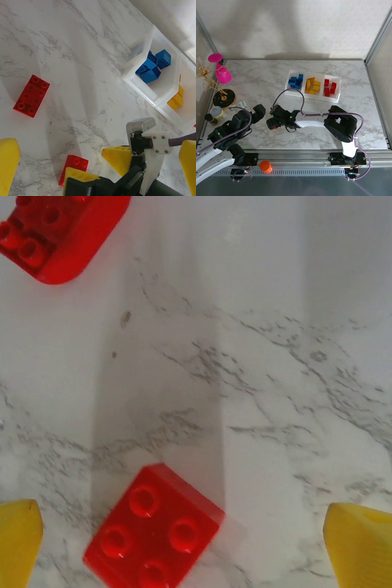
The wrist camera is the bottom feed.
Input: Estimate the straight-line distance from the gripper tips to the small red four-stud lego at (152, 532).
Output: The gap is 1.3 cm.
